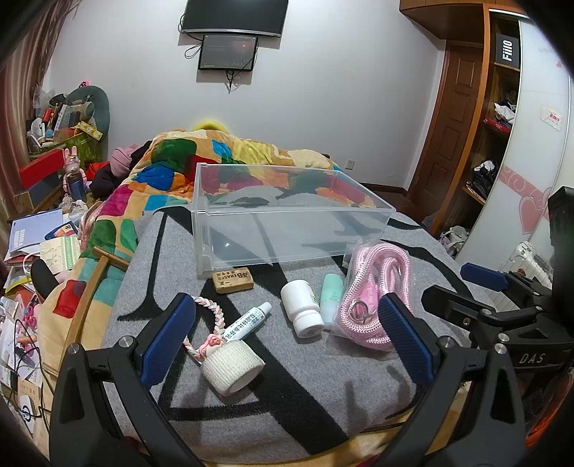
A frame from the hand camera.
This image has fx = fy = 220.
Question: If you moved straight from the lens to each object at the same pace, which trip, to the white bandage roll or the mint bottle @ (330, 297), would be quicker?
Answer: the white bandage roll

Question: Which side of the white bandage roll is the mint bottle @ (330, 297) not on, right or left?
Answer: left

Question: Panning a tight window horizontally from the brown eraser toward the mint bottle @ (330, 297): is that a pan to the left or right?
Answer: right

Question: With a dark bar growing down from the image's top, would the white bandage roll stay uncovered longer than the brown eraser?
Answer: yes

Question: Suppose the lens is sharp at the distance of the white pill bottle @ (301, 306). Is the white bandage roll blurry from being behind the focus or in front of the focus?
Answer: in front of the focus

